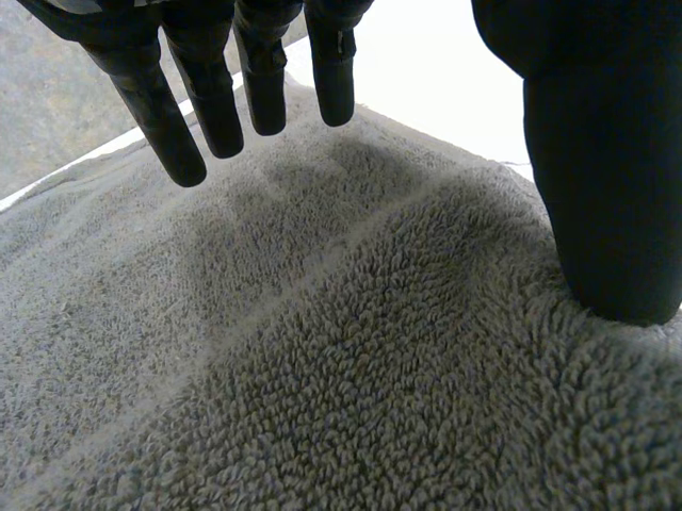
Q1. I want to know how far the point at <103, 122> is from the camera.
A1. Approximately 54 cm

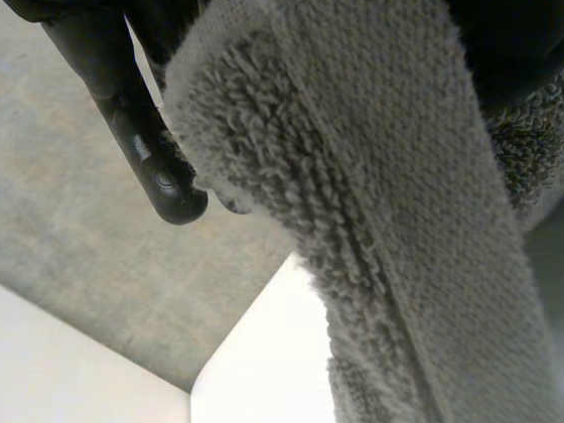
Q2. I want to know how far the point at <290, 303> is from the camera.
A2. Approximately 58 cm

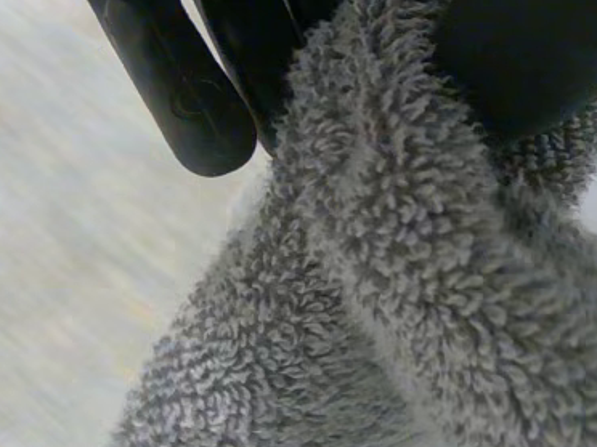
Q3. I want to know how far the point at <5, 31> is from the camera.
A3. Approximately 54 cm

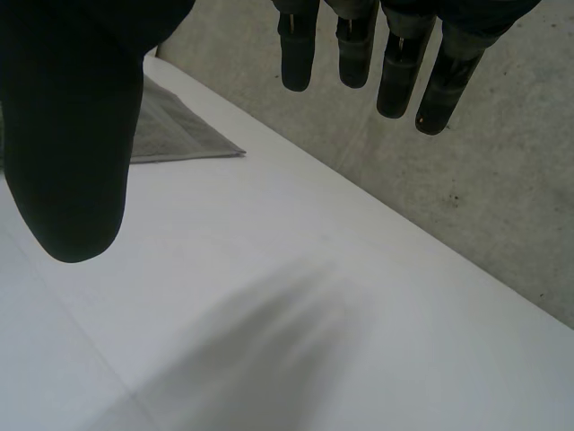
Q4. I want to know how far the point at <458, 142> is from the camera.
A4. Approximately 57 cm

